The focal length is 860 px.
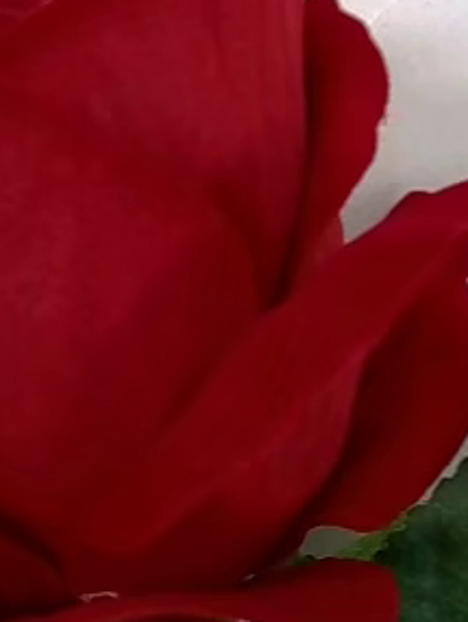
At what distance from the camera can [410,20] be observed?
0.343 feet

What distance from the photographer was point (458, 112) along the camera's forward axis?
0.345 feet

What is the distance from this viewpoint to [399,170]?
10.7cm

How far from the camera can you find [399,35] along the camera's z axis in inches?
4.13

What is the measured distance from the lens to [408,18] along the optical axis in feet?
0.343
